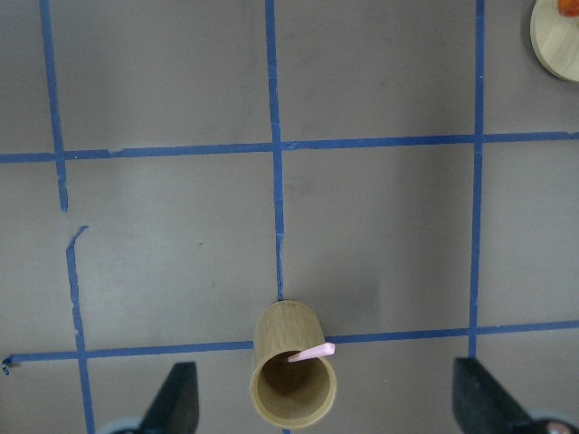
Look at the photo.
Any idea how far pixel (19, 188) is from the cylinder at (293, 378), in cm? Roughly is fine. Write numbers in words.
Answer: thirty-eight centimetres
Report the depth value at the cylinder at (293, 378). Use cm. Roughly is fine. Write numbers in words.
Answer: forty-six centimetres
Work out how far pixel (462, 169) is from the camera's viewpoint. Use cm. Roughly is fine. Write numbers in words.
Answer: forty-nine centimetres
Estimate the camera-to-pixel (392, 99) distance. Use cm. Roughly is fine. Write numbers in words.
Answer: forty-eight centimetres
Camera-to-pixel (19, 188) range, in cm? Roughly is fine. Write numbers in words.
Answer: forty-seven centimetres
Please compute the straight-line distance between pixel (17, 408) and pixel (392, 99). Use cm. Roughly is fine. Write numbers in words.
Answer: fifty-nine centimetres
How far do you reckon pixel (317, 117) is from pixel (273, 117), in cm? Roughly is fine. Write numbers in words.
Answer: five centimetres
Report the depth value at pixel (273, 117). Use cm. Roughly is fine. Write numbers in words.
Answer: forty-eight centimetres
